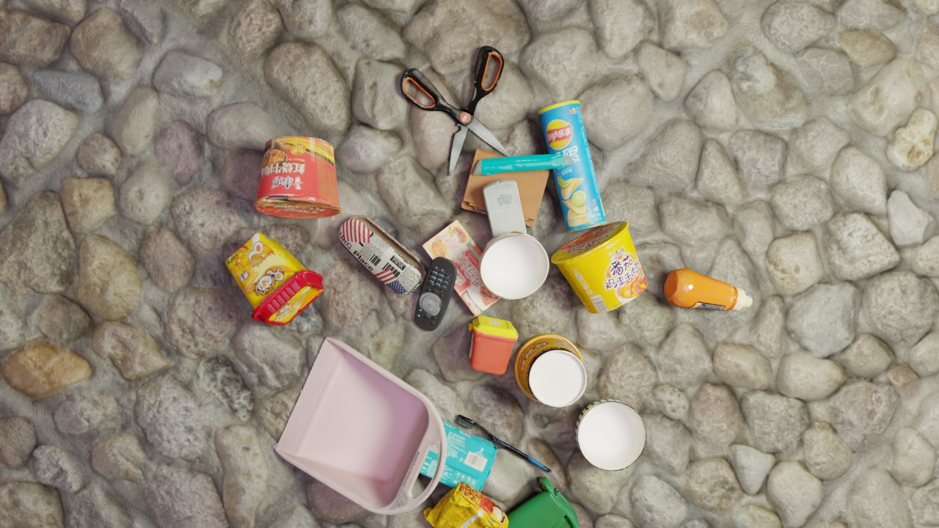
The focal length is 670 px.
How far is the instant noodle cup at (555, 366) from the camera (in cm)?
110.7
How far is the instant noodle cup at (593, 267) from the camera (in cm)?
110.3
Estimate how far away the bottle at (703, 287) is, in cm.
114.3
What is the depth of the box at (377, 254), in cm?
111.4
